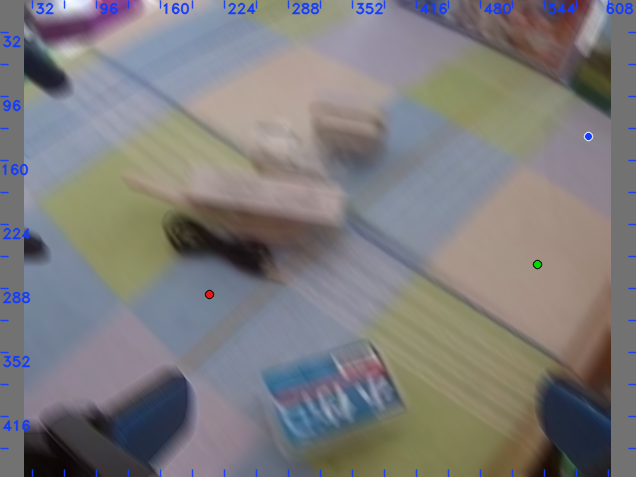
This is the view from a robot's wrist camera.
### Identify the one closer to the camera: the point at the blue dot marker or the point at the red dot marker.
point at the red dot marker

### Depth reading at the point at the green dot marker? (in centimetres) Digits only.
43.5

